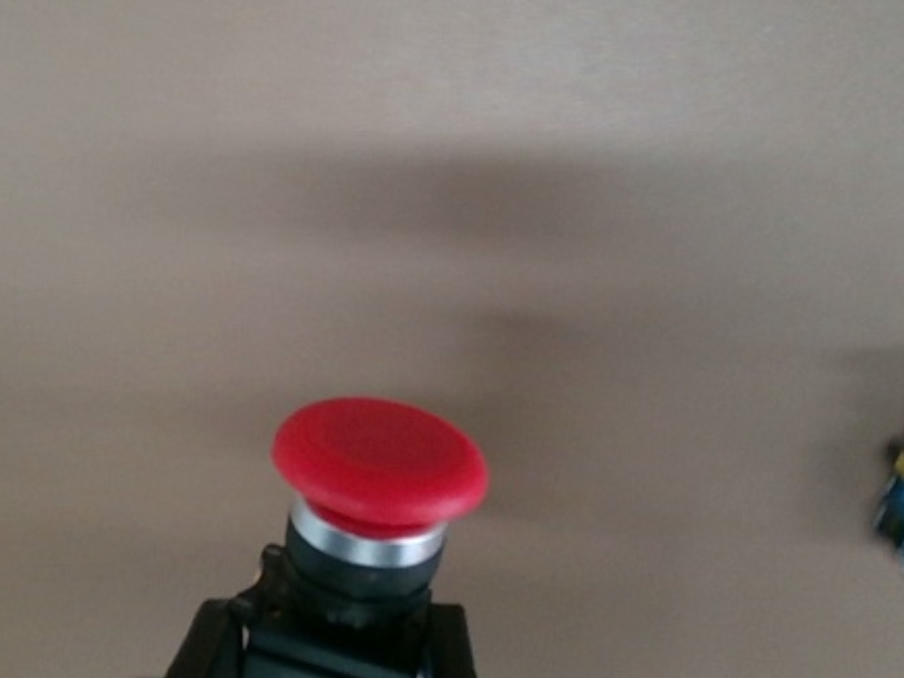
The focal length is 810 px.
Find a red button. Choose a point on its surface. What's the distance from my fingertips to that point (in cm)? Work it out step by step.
Where the fingertips would meet: at (337, 652), depth ≈ 16.4 cm
Red button: at (382, 469), depth ≈ 14.4 cm
Ahead = object depth − fingertip depth = 14.4 − 16.4 = -2.0 cm
Right of the fingertips ≈ 0.9 cm
Down from the fingertips ≈ -4.0 cm
Distance = √(ahead² + right² + down²) = √((-2.0)² + 0.9² + (-4.0)²) = 4.6 cm
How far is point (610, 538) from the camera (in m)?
0.335
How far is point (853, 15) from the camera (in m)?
0.269
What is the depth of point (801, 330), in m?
0.300
